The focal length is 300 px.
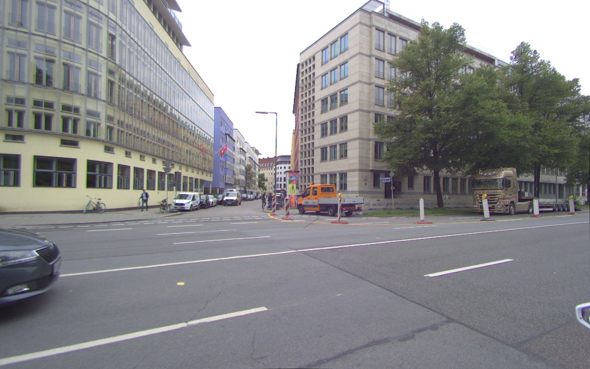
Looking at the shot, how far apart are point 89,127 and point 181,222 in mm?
13193

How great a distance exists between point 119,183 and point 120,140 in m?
3.48

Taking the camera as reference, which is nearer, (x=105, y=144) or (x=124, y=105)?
(x=105, y=144)

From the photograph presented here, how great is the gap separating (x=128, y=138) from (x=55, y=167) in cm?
684

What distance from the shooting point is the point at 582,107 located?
35300 millimetres

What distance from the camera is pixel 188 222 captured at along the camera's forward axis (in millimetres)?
14001

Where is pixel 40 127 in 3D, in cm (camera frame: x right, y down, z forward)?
(-1615, -358, 1903)

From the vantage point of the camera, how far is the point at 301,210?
25007 mm

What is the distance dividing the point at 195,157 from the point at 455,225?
38896mm

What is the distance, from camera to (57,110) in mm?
19597

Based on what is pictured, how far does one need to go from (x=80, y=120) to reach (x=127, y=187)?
658cm

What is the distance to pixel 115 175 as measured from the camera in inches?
937

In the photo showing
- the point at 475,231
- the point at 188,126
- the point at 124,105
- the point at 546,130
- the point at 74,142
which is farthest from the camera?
the point at 188,126

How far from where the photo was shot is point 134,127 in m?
26.1

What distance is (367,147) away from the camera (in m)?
33.6

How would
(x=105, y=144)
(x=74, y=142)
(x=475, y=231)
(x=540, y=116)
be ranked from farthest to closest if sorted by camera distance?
1. (x=540, y=116)
2. (x=105, y=144)
3. (x=74, y=142)
4. (x=475, y=231)

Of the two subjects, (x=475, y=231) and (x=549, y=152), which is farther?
(x=549, y=152)

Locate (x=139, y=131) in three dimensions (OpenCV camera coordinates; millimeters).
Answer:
(-14343, -4851, 27437)

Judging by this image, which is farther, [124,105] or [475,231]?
[124,105]

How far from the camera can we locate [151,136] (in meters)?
29.8

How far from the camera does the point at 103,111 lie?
22433 millimetres

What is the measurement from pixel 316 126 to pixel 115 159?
23.8 m

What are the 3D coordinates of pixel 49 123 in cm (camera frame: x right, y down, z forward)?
(-1934, -477, 2360)
